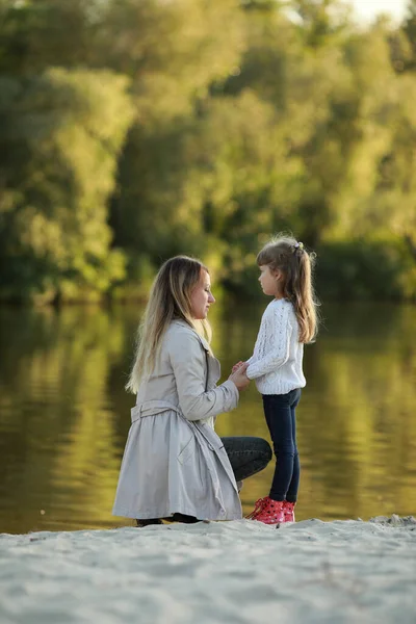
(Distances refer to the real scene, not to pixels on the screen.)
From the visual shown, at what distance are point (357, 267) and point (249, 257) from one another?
5173 millimetres

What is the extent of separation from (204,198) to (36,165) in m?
7.25

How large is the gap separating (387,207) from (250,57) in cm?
563

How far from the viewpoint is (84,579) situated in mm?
5555

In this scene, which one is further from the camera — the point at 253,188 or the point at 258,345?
the point at 253,188

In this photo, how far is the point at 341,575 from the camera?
564cm

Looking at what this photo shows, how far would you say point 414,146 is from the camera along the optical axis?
58.9m

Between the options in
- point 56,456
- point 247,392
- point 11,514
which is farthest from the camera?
point 247,392

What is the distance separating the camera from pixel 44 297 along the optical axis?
4889 centimetres

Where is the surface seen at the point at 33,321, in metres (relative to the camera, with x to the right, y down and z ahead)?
(-3.32, 0.19, 38.42)

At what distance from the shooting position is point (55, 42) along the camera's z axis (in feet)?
162

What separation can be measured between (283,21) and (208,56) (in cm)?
1057

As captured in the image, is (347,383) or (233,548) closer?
(233,548)

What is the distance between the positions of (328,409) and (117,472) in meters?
6.24

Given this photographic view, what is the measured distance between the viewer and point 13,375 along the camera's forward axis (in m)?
21.9

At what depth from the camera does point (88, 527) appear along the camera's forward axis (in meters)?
9.70

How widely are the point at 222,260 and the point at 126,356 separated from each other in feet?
99.6

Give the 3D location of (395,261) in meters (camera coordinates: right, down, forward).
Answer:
(5.76, -1.55, 61.89)

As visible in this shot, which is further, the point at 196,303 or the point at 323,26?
the point at 323,26

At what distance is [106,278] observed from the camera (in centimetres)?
5022

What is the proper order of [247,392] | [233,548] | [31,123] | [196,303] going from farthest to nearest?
[31,123] > [247,392] > [196,303] > [233,548]

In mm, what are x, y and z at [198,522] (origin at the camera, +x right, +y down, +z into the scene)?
(-36, 762, 7295)

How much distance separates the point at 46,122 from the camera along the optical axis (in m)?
43.9
